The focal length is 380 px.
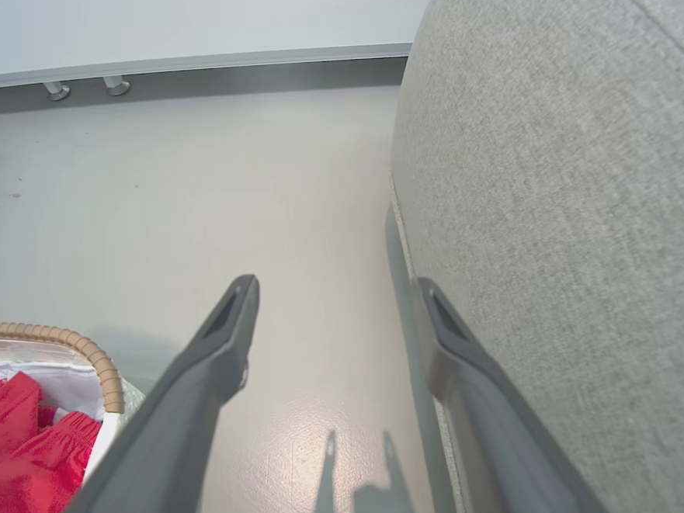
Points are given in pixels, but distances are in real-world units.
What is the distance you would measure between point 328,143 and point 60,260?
380 mm

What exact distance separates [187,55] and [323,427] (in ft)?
1.69

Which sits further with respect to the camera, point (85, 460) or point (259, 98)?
point (259, 98)

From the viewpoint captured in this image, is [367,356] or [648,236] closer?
[648,236]

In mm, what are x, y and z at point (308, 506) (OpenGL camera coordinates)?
(-29, -218, -326)

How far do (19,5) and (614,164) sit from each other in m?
0.65

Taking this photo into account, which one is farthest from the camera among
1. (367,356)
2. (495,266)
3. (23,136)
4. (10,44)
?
(23,136)

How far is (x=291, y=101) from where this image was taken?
0.59 metres

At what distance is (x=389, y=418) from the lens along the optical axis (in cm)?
36.2

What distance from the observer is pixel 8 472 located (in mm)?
208

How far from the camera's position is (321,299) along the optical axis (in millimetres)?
423

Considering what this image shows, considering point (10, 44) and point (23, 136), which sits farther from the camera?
point (23, 136)

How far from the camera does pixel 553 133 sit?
14.1cm

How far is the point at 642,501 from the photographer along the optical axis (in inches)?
4.05

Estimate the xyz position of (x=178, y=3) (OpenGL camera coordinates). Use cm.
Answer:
(-20.6, 32.1, -45.9)

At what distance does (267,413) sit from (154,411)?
12.84 inches

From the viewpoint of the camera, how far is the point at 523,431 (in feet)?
0.22

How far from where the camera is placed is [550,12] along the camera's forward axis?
0.500 feet

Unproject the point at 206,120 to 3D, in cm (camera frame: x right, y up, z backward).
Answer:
(-20.6, 20.8, -56.7)

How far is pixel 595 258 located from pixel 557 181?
0.03 metres

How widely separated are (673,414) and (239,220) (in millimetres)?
442

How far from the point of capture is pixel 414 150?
26.7 centimetres

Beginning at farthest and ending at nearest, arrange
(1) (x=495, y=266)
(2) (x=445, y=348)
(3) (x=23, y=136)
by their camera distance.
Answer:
(3) (x=23, y=136), (1) (x=495, y=266), (2) (x=445, y=348)
